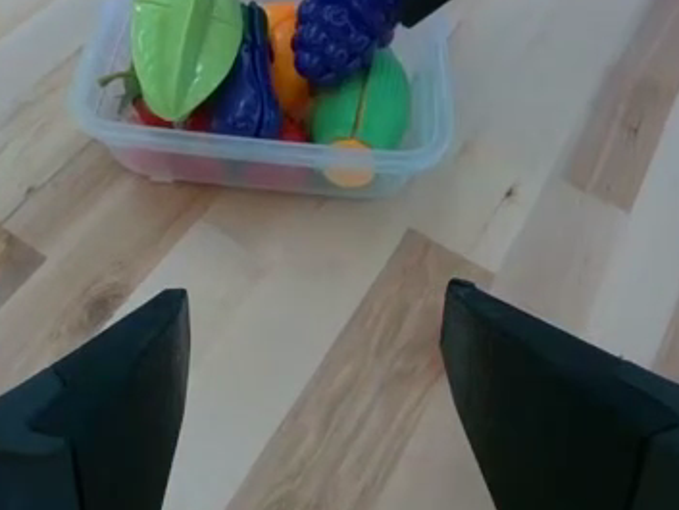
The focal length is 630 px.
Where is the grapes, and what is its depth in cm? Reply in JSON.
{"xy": [349, 10], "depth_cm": 27.7}
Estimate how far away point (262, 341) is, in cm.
27.5
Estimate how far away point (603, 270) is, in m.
0.300
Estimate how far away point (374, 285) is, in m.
0.292
